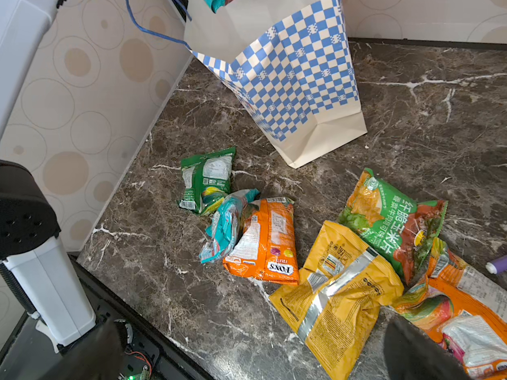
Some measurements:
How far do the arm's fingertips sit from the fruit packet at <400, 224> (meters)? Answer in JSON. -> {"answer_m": 0.39}
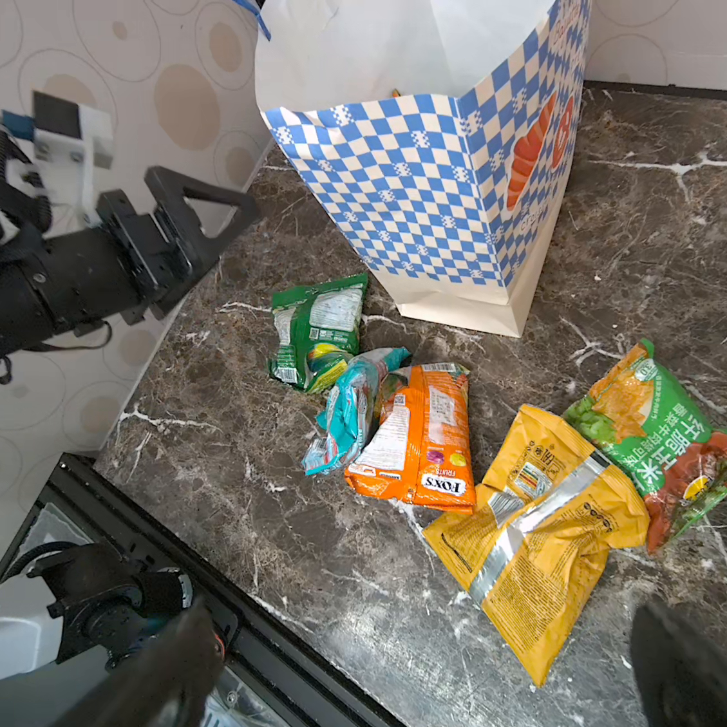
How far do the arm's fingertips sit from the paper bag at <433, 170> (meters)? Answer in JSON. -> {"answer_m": 0.27}
